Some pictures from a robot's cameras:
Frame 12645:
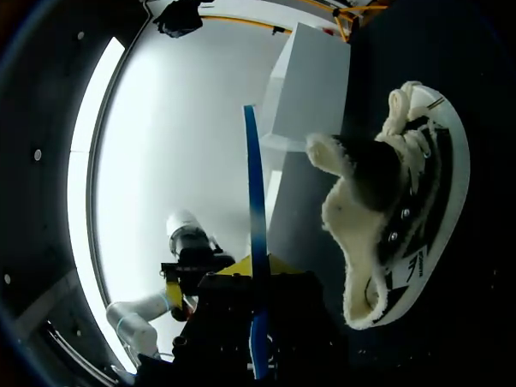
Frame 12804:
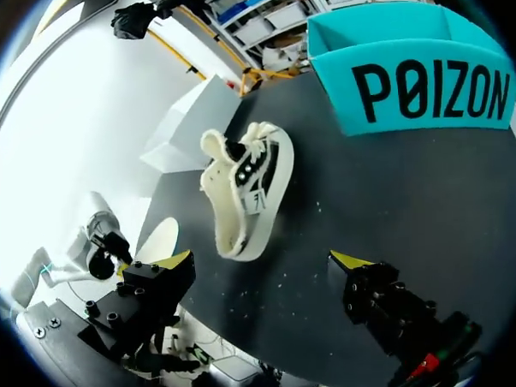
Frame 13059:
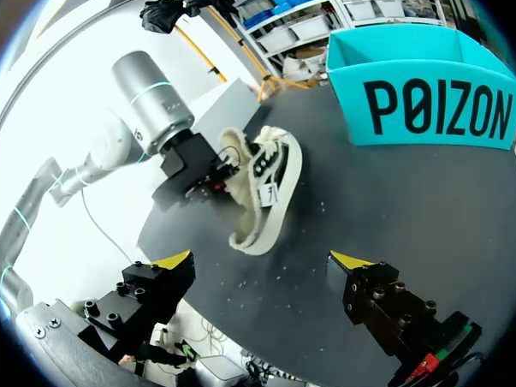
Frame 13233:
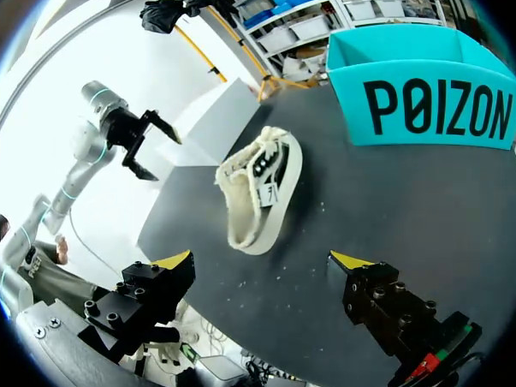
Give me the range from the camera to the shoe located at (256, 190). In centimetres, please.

Somewhere near 26.8 cm.

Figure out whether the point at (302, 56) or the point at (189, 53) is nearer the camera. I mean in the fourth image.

The point at (189, 53) is the nearer one.

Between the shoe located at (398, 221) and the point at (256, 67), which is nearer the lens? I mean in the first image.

The shoe located at (398, 221) is the nearer one.

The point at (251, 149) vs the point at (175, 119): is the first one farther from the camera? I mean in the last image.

No.

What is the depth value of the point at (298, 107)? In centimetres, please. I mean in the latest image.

Roughly 47.0 cm from the viewpoint.

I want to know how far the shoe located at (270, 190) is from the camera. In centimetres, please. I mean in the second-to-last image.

It's roughly 28.5 cm from the lens.

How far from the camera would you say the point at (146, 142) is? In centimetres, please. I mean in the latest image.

I'd say 138.3 cm.

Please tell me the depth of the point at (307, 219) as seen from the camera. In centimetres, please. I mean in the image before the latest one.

It's about 27.9 cm away.

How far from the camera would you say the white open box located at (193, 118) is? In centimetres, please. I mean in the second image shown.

It's roughly 44.9 cm from the lens.

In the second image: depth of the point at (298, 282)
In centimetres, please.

22.6 cm from the camera.

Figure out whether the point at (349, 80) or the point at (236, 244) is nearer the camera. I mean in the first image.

The point at (349, 80).

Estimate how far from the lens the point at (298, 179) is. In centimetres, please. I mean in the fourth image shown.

It's roughly 33.0 cm from the lens.

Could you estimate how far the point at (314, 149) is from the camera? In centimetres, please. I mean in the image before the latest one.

Estimated at 35.0 cm.

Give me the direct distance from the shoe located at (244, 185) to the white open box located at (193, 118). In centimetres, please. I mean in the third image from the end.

Somewhere around 32.2 cm.

